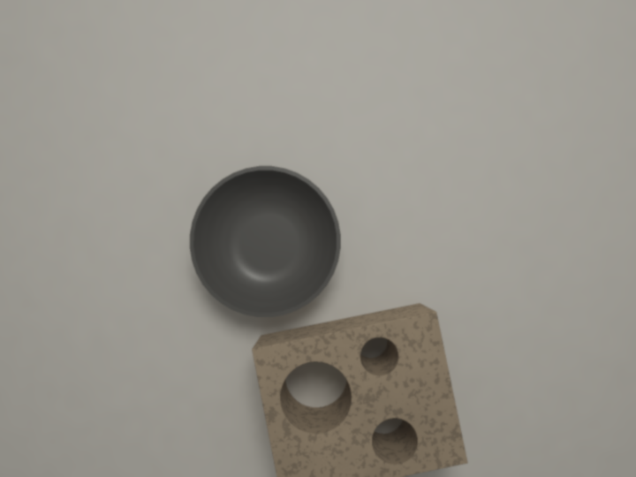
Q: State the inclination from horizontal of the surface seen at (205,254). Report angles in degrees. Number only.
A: 58
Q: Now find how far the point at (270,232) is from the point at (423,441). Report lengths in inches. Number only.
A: 7.2
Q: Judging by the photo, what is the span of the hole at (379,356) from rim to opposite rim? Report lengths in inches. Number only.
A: 1.0
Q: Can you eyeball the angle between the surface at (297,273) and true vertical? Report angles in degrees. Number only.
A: 57
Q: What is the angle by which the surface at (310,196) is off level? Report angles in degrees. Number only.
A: 59
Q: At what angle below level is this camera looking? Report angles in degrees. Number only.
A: 89
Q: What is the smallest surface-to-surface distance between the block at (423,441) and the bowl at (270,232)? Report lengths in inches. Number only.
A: 0.6
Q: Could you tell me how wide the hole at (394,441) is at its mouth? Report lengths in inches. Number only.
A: 1.2
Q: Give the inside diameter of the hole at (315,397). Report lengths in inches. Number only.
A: 1.9
